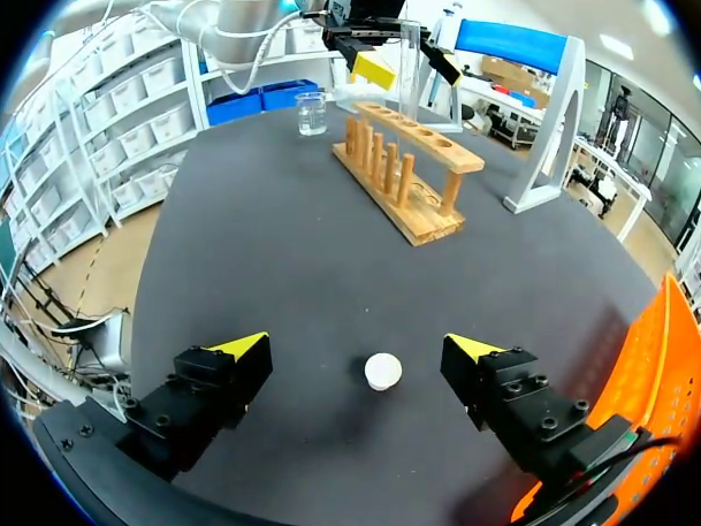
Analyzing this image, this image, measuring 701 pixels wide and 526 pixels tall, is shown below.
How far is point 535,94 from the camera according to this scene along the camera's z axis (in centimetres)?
176.7

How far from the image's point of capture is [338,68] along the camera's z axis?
5.655 feet

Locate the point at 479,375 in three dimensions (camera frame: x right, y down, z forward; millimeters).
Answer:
(45, 41, 71)

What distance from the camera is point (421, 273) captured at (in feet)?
0.685

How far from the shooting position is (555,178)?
0.926 feet

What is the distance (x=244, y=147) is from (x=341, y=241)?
35.1cm

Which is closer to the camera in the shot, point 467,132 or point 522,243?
point 522,243

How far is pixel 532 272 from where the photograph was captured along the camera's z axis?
20.2 centimetres

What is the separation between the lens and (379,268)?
0.701 ft

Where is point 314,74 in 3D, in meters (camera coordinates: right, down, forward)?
(-0.359, -1.785, 1.783)

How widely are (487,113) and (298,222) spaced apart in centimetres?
355.4

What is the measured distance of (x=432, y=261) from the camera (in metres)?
0.218

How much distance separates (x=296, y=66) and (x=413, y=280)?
2407mm

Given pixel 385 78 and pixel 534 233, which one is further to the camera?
pixel 534 233

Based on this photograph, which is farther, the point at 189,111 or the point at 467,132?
the point at 189,111

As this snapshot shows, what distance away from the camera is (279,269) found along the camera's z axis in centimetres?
21.6

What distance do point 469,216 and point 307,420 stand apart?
0.263m

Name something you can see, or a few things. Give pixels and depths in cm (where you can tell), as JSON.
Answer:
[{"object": "small clear beaker", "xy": [311, 112]}, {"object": "dark table", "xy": [272, 248], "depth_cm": 23.4}, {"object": "small white stopper", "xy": [383, 371], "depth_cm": 13.0}]
